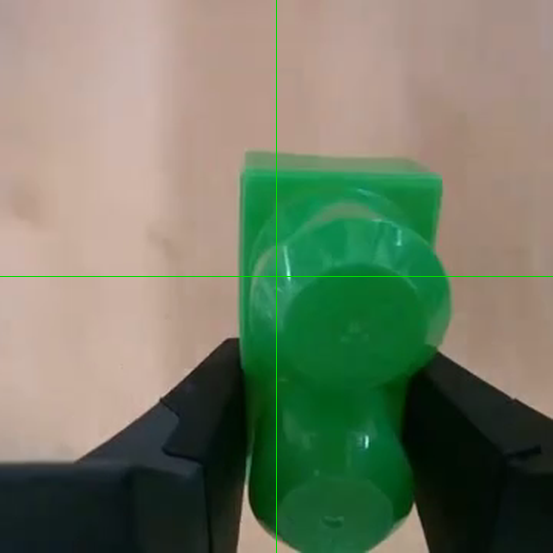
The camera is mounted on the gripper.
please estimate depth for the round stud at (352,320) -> Approximately 7.2 centimetres
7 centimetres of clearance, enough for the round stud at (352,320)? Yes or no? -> Yes
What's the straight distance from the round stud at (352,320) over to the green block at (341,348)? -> Approximately 0.5 centimetres
